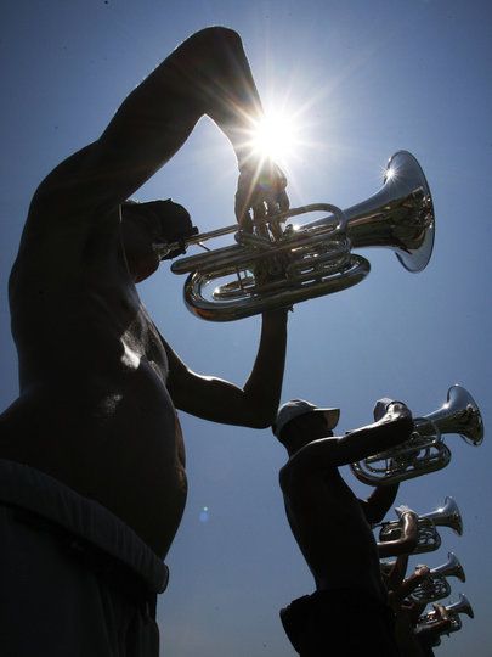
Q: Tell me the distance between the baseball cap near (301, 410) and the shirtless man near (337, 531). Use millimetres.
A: Approximately 655 millimetres
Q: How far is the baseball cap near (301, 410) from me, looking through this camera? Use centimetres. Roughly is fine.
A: Approximately 339 centimetres
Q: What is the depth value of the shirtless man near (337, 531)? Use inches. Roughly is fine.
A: Approximately 113 inches
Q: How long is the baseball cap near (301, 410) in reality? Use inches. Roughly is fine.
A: Approximately 11 inches
